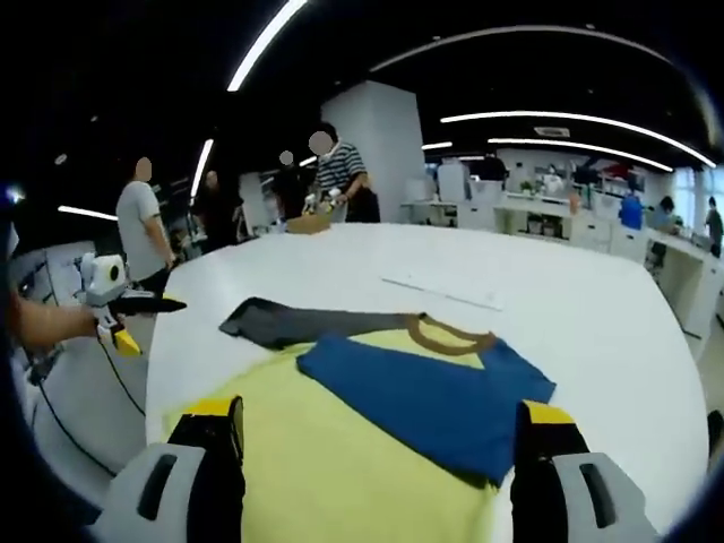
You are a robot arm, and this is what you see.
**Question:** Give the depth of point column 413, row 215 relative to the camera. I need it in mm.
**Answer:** Depth: 2986 mm.

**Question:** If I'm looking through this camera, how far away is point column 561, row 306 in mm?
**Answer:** Approximately 354 mm.

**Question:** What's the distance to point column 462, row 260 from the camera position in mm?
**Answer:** About 628 mm.

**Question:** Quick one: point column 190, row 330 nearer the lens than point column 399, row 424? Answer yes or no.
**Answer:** No.

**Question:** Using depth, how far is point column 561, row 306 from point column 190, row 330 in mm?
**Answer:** Approximately 787 mm.

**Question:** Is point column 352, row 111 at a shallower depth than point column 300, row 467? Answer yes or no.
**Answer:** No.

